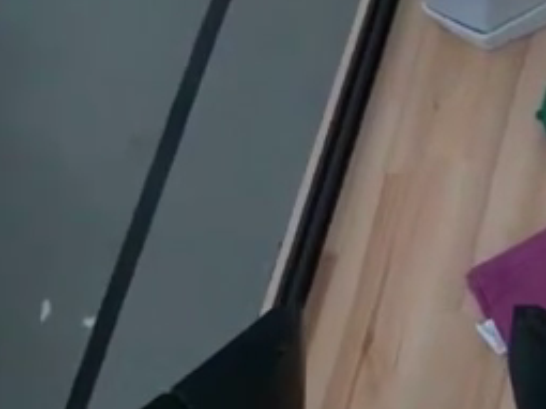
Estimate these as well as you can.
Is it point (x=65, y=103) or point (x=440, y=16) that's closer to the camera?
Point (x=440, y=16)
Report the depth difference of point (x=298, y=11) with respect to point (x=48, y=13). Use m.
Approx. -0.55 meters
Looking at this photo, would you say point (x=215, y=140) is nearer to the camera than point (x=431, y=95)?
No
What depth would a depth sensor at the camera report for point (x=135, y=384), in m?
Approx. 1.71 meters
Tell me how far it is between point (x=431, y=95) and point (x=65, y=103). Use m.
Approx. 1.79 meters
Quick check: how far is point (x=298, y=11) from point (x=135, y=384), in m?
Approx. 1.03 meters
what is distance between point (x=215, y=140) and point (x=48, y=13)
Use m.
Approx. 0.94 meters
